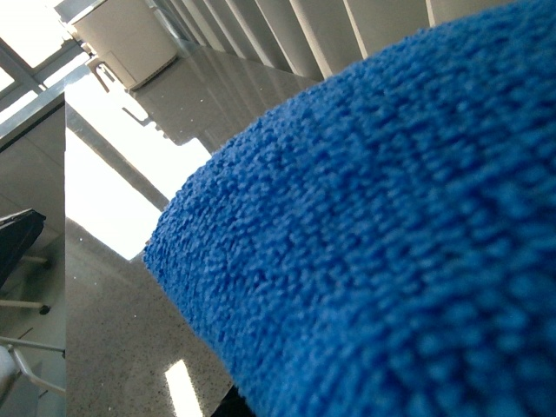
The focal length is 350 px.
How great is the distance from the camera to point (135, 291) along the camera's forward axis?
0.546 meters

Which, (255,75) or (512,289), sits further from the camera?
(255,75)

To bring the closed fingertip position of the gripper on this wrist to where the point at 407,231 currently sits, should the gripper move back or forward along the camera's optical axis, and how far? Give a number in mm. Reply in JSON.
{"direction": "back", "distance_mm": 47}

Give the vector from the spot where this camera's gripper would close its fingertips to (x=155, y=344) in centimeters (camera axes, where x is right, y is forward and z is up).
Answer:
(-17.0, 35.5, -15.2)

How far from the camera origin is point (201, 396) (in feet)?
1.243

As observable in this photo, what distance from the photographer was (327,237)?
2.41 inches

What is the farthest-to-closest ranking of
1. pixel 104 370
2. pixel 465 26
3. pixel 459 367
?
pixel 104 370 → pixel 465 26 → pixel 459 367

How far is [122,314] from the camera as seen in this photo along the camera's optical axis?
20.66 inches

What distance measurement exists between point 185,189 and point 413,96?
6.2 cm

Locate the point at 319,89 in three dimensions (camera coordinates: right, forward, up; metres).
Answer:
(0.010, 0.082, 0.029)

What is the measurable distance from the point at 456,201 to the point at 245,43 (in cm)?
96.6

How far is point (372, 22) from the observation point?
0.463 meters

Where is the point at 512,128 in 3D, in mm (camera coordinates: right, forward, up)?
(35, 51, 13)

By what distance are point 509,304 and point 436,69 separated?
4.2 cm

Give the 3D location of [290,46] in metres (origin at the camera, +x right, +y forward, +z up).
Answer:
(0.025, 0.693, 0.335)

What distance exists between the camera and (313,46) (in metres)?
0.587

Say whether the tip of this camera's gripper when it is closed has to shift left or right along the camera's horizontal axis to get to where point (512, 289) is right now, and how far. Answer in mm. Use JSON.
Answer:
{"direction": "right", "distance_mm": 23}

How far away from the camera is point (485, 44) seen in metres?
0.061

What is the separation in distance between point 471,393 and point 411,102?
0.154 ft

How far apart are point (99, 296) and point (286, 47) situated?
1.933ft

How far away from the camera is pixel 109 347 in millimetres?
491

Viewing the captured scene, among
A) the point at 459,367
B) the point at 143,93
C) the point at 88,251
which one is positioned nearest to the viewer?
the point at 459,367

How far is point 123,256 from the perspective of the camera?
62.8 centimetres

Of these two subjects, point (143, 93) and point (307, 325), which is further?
point (143, 93)

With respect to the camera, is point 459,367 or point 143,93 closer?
point 459,367

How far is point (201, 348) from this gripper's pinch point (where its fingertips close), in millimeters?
365
